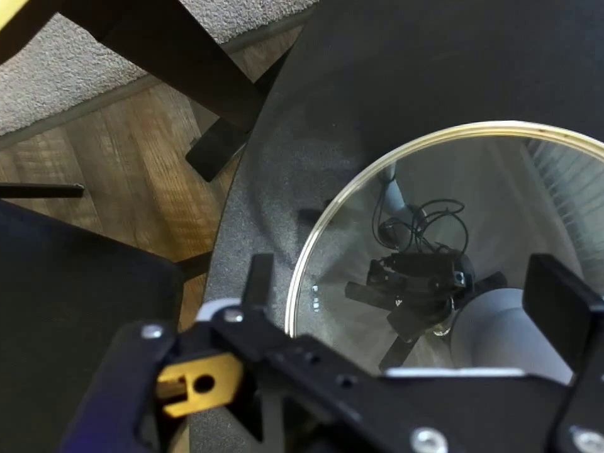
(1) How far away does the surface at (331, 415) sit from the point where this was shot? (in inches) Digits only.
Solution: 3.1
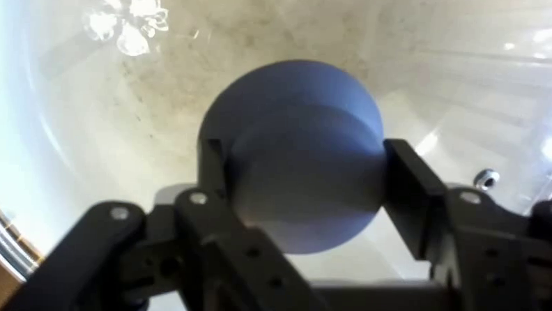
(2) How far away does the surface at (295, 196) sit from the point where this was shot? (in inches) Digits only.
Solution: 6.3
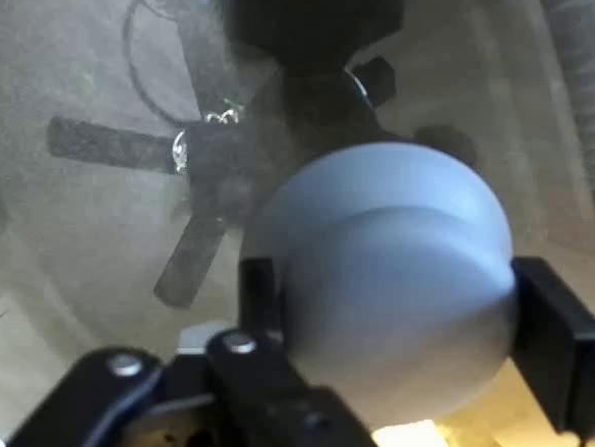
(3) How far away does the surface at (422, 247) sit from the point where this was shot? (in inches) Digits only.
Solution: 6.0
